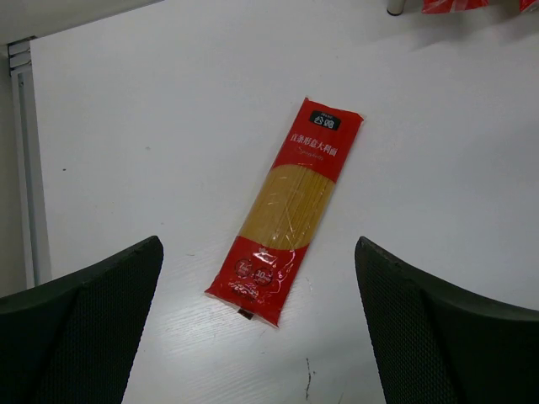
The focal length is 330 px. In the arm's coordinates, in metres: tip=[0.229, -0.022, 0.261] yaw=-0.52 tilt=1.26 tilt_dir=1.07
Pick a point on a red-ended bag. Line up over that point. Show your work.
Red-ended bag: pixel (253, 281)
Where the gripper would land: (277, 297)
Error right in the picture ≈ -0.026 m
Error up in the picture ≈ 0.017 m
Picture right, in the arm's axes = (cos(yaw), sin(yaw)) = (cos(-0.52), sin(-0.52)) = (0.868, -0.497)
Picture up, in the arm's axes = (-sin(yaw), cos(yaw)) = (0.497, 0.868)
Move = error right · picture right + error up · picture up = -0.026 · (0.868, -0.497) + 0.017 · (0.497, 0.868) = (-0.014, 0.028) m
Goal = tip + move = (0.229, -0.022) + (-0.014, 0.028) = (0.215, 0.006) m
Distance to move = √((-0.014)² + 0.028²) = 0.031 m
Lined up already (within 0.02 m)? 0.031 ≥ 0.02, so no
